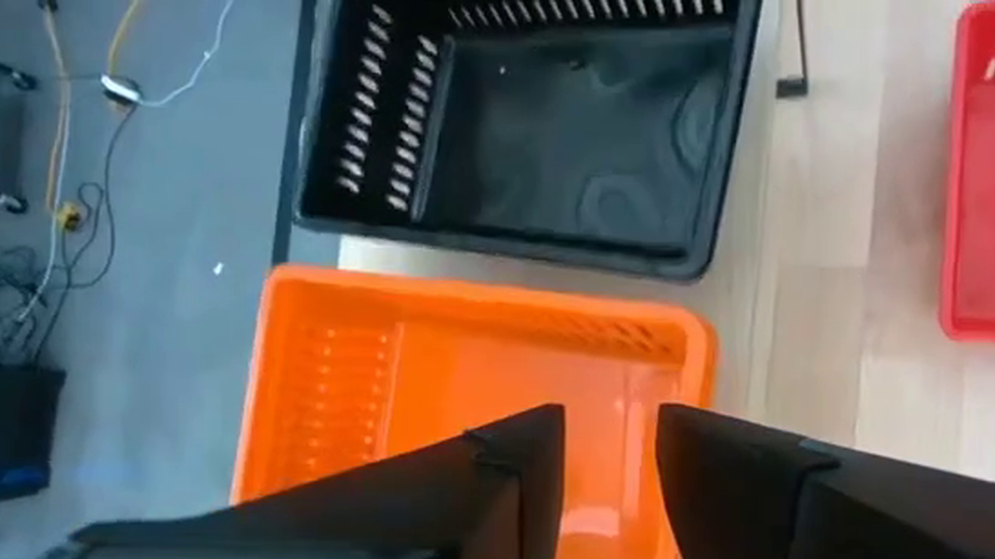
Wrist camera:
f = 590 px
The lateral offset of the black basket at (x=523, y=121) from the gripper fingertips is 3.5 centimeters to the left.
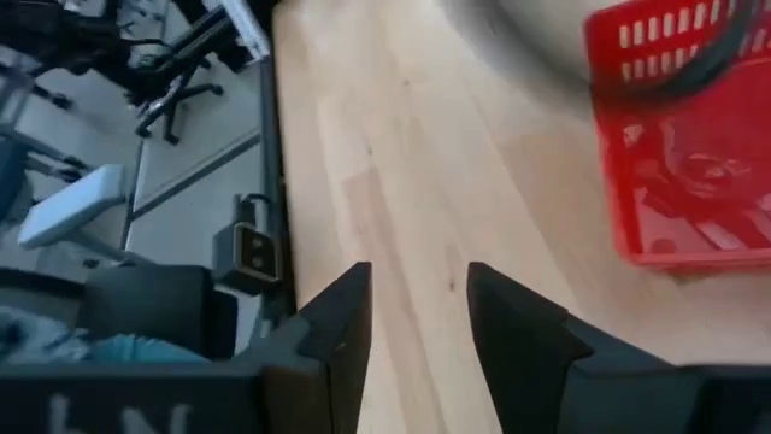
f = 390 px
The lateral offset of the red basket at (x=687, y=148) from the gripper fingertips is 16.1 centimeters to the right.
